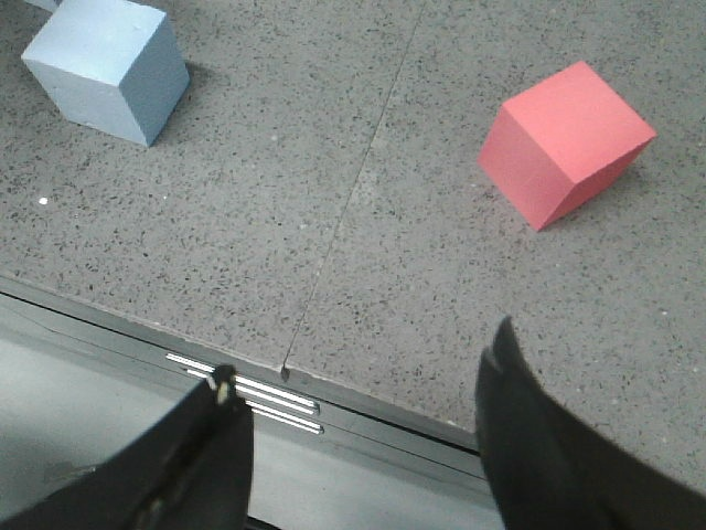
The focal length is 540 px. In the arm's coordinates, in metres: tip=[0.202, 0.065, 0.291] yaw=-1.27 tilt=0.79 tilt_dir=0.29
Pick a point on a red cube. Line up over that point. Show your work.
Red cube: at (563, 138)
Where the gripper would land: (357, 496)
Error right in the picture: about 0.113 m
Error up in the picture: about 0.160 m
Picture right, in the arm's axes = (cos(yaw), sin(yaw)) = (cos(-1.27), sin(-1.27)) = (0.296, -0.955)
Picture up, in the arm's axes = (-sin(yaw), cos(yaw)) = (0.955, 0.296)
Move = error right * picture right + error up * picture up = 0.113 * (0.296, -0.955) + 0.160 * (0.955, 0.296) = (0.186, -0.061) m
Target = tip + move = (0.202, 0.065) + (0.186, -0.061) = (0.388, 0.004) m
Distance to move = sqrt(0.186^2 + (-0.061)^2) = 0.196 m
Lined up to begin with (within 0.02 m)? 0.196 >= 0.02, so no
